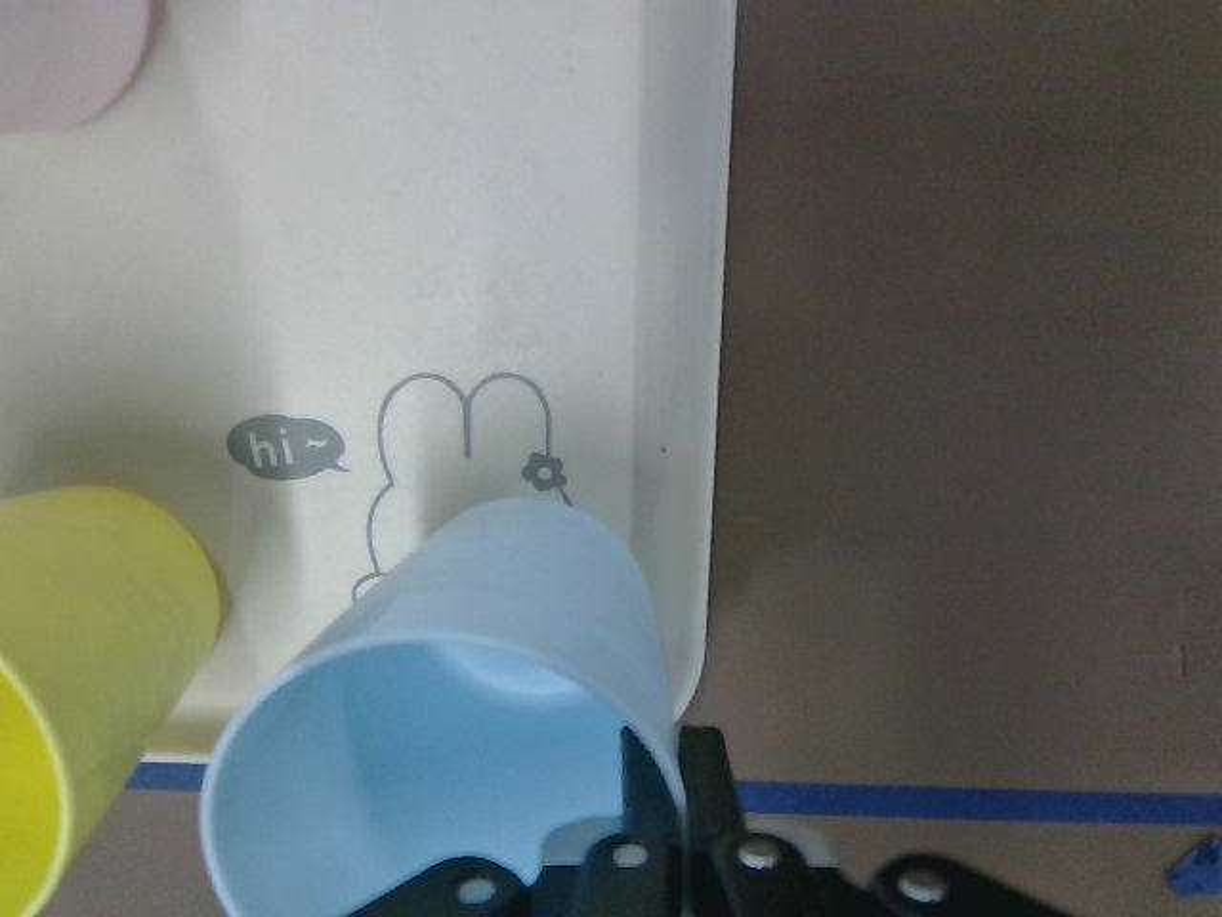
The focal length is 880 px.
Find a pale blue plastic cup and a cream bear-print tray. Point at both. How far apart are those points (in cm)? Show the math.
Pale blue plastic cup: pixel (447, 725), depth ≈ 19.0 cm
Cream bear-print tray: pixel (371, 272), depth ≈ 20.4 cm
Gap across the image ≈ 10.2 cm
Depth gap = 20.4 − 19.0 = 1.4 cm
Distance = √(gap across the image² + depth gap²) = √(10.2² + 1.4²) = 10.3 cm
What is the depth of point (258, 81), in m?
0.19
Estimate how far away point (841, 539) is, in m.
0.22
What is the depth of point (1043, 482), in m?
0.22
